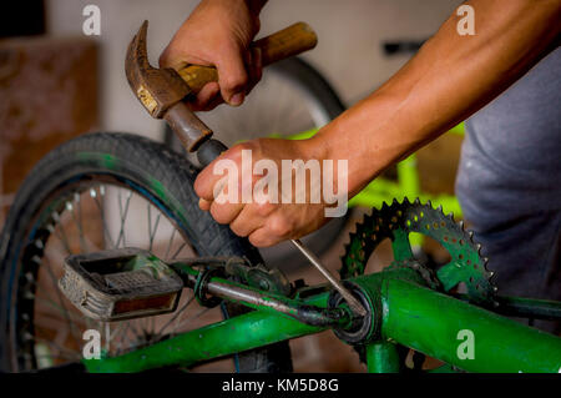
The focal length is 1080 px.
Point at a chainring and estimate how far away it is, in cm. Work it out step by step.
Location: (403, 252)
Edge pixels: (357, 225), (491, 272)
Size in the image = sqrt((491 - 357)**2 + (272 - 225)**2) = 142 px
Actual size ~ 16.5 cm
Distance = focal length * actual size / size in the image = 1080 * 16.5 / 142 = 125.5 cm
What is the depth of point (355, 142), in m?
1.136
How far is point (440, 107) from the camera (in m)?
1.104
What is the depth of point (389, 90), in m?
1.128
